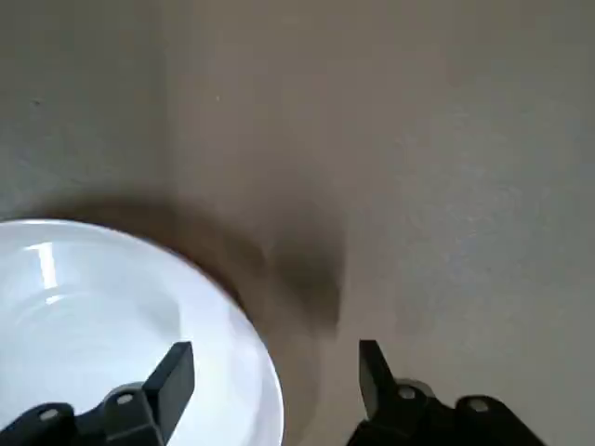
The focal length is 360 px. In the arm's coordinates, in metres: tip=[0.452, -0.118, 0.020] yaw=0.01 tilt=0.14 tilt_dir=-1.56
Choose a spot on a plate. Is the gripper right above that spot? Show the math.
Plate: at (98, 301)
Spot straight below the gripper: (281, 326)
Gap right in the image: about -0.086 m
Gap up in the image: about 0.015 m
Image right, in the arm's axes = (cos(yaw), sin(yaw)) = (cos(0.01), sin(0.01)) = (1.000, 0.010)
Image up, in the arm's axes = (-sin(yaw), cos(yaw)) = (-0.010, 1.000)
Move = gap right * image right + gap up * image up = -0.086 * (1.000, 0.010) + 0.015 * (-0.010, 1.000) = (-0.086, 0.014) m
New position = tip + move = (0.452, -0.118) + (-0.086, 0.014) = (0.366, -0.104) m
Distance to move = sqrt((-0.086)^2 + 0.014^2) = 0.087 m
Lined up (within 0.02 m)? 0.087 >= 0.02, so no
